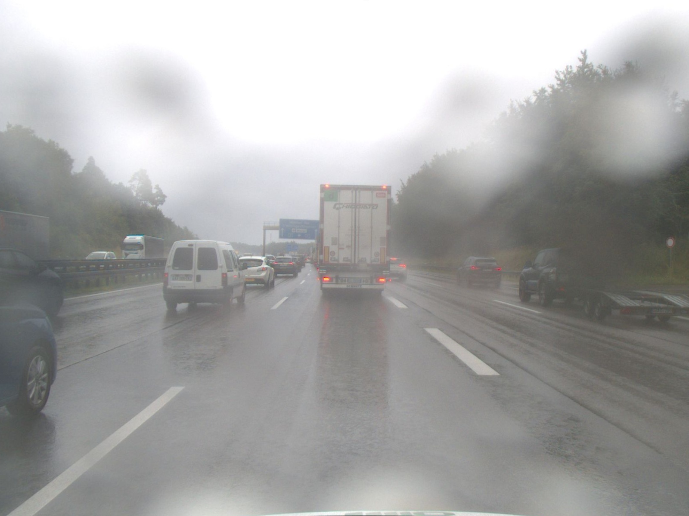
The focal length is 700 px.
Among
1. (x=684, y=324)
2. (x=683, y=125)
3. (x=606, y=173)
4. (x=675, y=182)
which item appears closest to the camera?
(x=684, y=324)

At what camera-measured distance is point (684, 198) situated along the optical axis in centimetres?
5659

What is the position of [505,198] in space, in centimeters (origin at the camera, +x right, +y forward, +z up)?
(1796, 7691, 634)

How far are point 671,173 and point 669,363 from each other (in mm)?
37405

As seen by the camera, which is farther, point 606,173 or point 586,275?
point 606,173

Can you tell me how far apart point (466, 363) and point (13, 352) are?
6.08 meters

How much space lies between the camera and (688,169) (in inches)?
2350

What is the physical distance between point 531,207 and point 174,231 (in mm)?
62404

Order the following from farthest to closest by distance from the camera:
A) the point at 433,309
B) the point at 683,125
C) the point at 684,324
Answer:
the point at 683,125 > the point at 433,309 > the point at 684,324

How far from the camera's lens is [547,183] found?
65.9 metres

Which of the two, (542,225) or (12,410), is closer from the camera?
(12,410)

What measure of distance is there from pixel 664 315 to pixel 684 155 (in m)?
51.2

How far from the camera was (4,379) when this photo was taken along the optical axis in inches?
235

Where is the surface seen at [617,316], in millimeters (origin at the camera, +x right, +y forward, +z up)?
(6268, 15836, -1279)

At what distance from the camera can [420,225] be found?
82.0ft

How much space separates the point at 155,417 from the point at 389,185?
1913 cm

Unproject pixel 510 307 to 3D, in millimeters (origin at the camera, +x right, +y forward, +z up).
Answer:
(5090, 21258, -1456)

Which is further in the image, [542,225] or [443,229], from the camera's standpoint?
[542,225]

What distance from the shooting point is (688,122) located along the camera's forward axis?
6466cm

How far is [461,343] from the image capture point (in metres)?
12.2

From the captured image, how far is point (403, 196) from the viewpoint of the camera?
987 inches

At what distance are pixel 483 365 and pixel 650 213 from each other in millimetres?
44460

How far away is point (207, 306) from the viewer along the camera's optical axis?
18.7 metres
